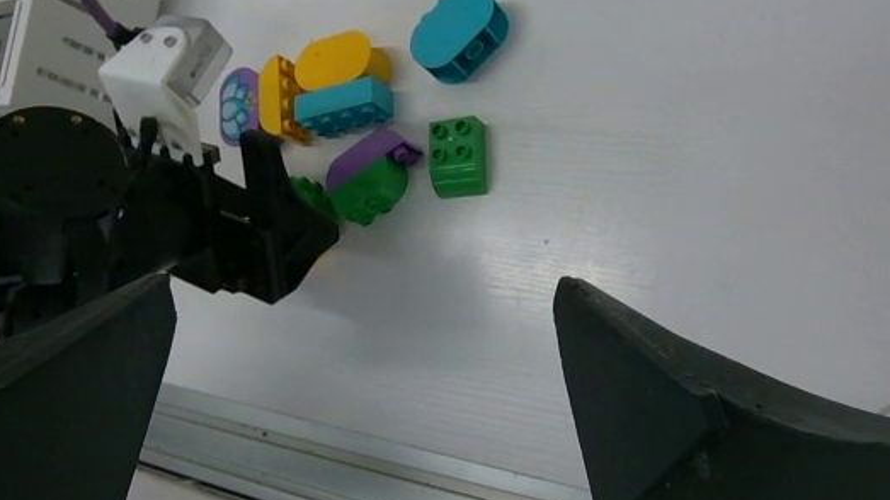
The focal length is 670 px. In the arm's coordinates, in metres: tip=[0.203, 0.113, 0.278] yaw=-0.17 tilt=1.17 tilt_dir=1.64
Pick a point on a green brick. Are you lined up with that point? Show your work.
Green brick: pixel (458, 138)
Spot straight below the gripper: (613, 336)
Gap right in the picture ≈ -0.081 m
Gap up in the picture ≈ 0.123 m
Picture right, in the arm's axes = (cos(yaw), sin(yaw)) = (cos(-0.17), sin(-0.17)) = (0.986, -0.169)
Picture up, in the arm's axes = (-sin(yaw), cos(yaw)) = (0.169, 0.986)
Move = gap right × picture right + gap up × picture up = -0.081 × (0.986, -0.169) + 0.123 × (0.169, 0.986) = (-0.059, 0.135) m
New position = tip + move = (0.203, 0.113) + (-0.059, 0.135) = (0.144, 0.248) m
Distance to move = √((-0.059)² + 0.135²) = 0.147 m
Lined up (within 0.02 m)? 0.147 ≥ 0.02, so no
